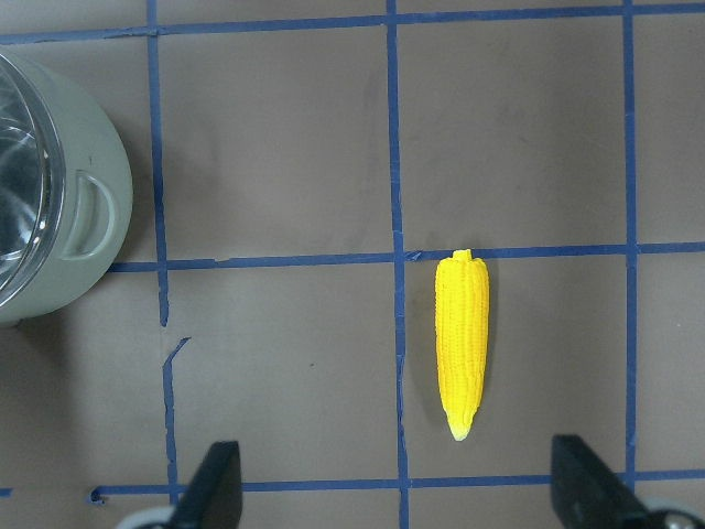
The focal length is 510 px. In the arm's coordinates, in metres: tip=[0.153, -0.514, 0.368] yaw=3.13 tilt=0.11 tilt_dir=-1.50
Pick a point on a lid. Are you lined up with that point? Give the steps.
Lid: at (28, 110)
Spot straight below the gripper: (373, 325)
Gap right in the picture ≈ -0.265 m
Gap up in the picture ≈ 0.185 m
Picture right, in the arm's axes = (cos(yaw), sin(yaw)) = (cos(3.13), sin(3.13)) = (-1.000, 0.012)
Picture up, in the arm's axes = (-sin(yaw), cos(yaw)) = (-0.012, -1.000)
Move = gap right × picture right + gap up × picture up = -0.265 × (-1.000, 0.012) + 0.185 × (-0.012, -1.000) = (0.263, -0.188) m
Target = tip + move = (0.153, -0.514) + (0.263, -0.188) = (0.416, -0.702) m
Length of the move = √(0.263² + (-0.188)²) = 0.323 m
Lined up (within 0.02 m)? 0.323 ≥ 0.02, so no
